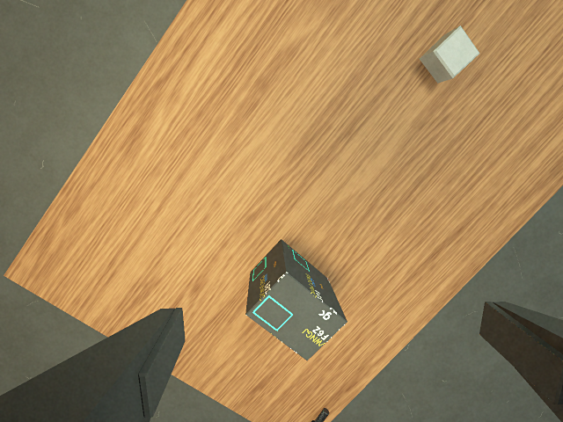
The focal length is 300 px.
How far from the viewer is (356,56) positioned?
0.847 feet

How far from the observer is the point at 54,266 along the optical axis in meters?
0.287

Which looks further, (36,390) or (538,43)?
(538,43)

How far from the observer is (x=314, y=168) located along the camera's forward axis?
0.914 ft

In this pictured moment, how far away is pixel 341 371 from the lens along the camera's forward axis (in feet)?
1.090

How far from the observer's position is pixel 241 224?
287 mm

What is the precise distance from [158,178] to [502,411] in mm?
472

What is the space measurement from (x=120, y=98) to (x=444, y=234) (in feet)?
1.076

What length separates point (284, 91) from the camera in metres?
0.262

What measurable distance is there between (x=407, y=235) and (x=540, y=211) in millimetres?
138

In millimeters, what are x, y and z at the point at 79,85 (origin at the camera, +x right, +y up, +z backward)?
(-171, 106, -255)

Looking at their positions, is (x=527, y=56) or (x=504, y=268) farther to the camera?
(x=504, y=268)

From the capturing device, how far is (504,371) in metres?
0.348

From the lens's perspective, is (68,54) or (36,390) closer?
(36,390)

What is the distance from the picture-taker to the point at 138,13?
245 millimetres

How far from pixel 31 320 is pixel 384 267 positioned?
36.0cm

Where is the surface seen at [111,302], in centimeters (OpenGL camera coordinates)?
(-16.9, -9.1, -29.9)
